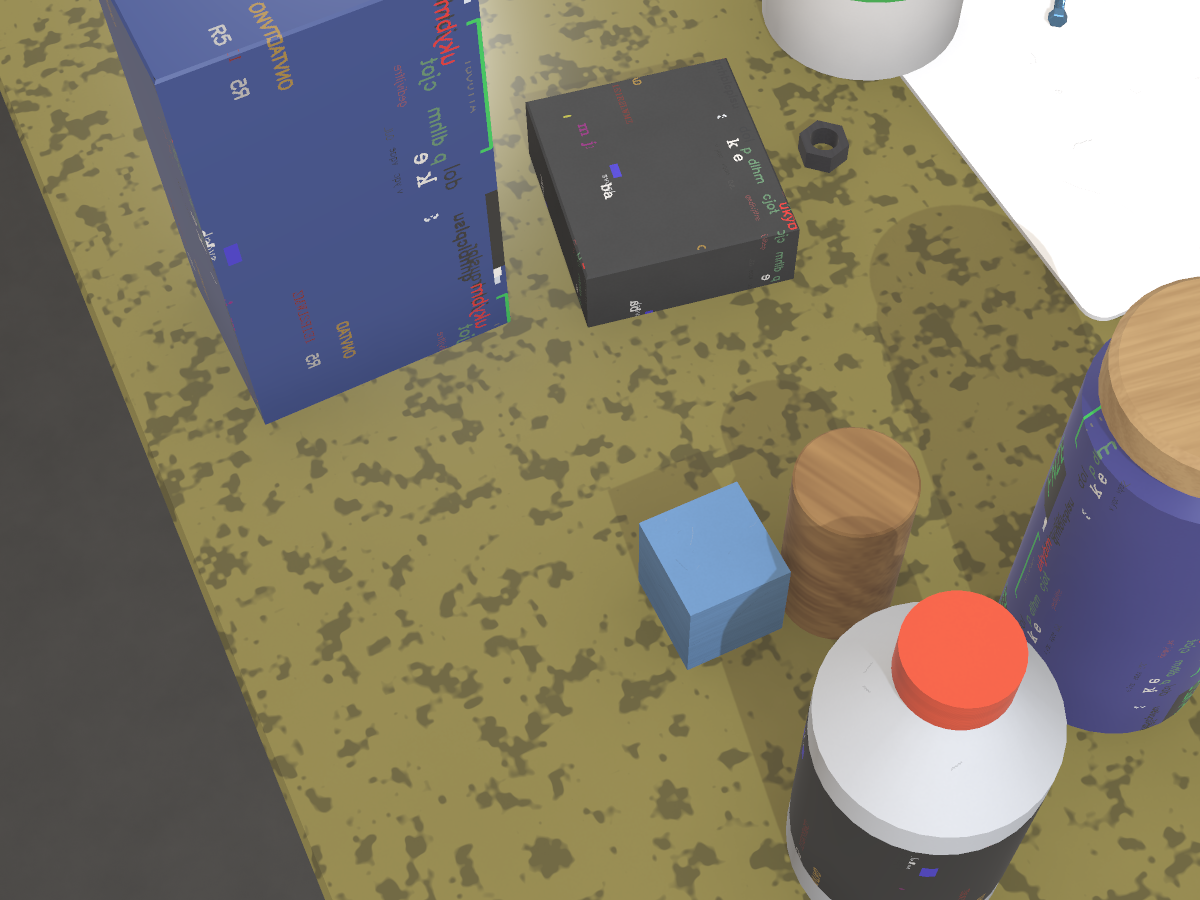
What is the distance between the camera and the bottle at (923, 754) (centimetres)? Roughly is fine. Don't use digits.
=> forty-three centimetres
The point at (653, 76) further away than the cylinder at (847, 528)? Reply YES or NO.
=> YES
Compare the depth of the block at (712, 575) and the nut at (825, 137). Which is farther?
=> the nut
Now find how far the nut at (825, 137) is from the block at (712, 575). In centimetres, please. Roughly is fine. Don't use digits.
=> twenty-one centimetres
distance the point at (1027, 564) and the cylinder at (847, 528)
In centimetres, please. Roughly is fine. Don't use digits.
=> five centimetres
